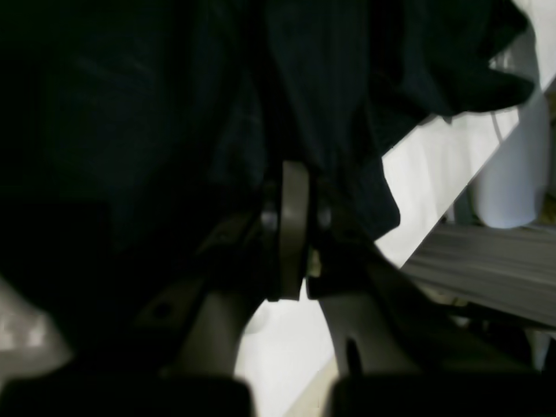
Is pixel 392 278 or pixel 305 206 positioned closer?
pixel 392 278

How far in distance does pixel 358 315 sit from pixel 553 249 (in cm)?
25.3

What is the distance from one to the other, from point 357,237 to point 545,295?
23.6cm

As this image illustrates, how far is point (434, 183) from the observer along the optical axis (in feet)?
1.01

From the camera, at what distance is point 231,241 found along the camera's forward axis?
88mm

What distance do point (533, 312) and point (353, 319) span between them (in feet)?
0.81

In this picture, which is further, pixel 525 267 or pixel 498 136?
pixel 498 136

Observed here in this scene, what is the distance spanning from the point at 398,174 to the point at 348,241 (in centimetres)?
21.4

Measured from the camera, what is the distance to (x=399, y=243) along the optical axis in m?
0.28

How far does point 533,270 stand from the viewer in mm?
236

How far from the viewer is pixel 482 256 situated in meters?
0.27

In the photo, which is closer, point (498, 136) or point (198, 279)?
point (198, 279)

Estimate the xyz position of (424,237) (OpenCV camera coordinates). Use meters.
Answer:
(0.146, 0.029, 0.307)

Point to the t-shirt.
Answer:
[113, 86]

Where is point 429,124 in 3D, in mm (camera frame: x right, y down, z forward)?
(148, -81, 301)

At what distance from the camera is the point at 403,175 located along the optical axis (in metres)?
0.28

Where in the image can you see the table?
(431, 168)

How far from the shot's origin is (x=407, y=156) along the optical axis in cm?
28.2

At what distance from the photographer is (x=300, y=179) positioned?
10.4 centimetres
